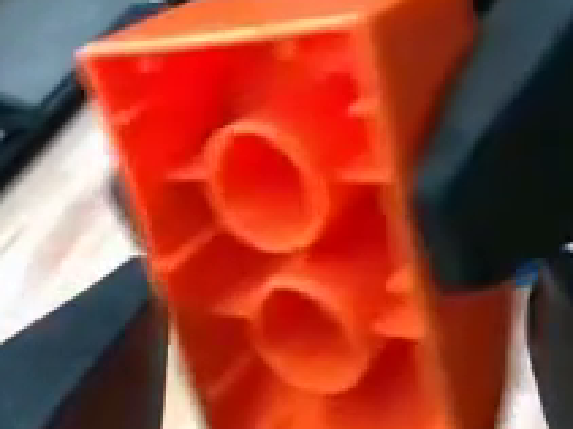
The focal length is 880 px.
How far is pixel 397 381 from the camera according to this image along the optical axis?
3.43 inches

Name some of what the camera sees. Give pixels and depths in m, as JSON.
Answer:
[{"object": "long orange brick", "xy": [310, 237], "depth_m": 0.081}]

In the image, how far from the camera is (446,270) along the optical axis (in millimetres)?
75

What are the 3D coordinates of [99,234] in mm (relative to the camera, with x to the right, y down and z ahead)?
(-111, 11, 521)

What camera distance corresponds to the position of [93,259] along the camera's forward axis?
502 millimetres

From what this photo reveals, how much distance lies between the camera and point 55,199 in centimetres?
56.8

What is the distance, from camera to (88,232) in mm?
528

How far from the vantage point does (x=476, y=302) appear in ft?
0.284

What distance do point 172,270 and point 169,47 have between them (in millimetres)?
24

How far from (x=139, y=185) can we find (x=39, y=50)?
3.535 m

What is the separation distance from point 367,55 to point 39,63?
342.9 centimetres

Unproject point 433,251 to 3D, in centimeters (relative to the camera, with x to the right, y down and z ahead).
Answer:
(1.2, 0.3, 7.5)

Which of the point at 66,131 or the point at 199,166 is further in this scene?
the point at 66,131

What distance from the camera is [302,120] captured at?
0.262ft

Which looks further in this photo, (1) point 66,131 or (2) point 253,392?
(1) point 66,131

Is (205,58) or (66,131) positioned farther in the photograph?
(66,131)

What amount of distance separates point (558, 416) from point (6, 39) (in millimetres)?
3847

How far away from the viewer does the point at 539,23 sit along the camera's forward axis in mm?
80
